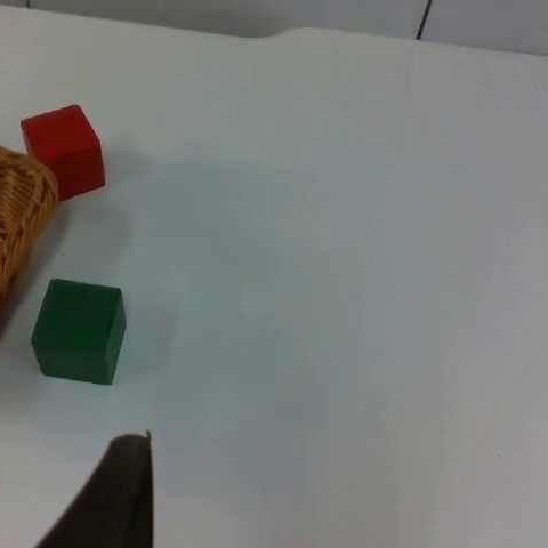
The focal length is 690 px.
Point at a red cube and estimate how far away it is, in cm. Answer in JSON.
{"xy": [64, 150], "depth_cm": 52.3}
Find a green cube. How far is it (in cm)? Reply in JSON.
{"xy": [79, 331], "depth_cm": 43.8}
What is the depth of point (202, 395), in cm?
46.6
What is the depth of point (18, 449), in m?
0.446
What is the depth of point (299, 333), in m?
0.493
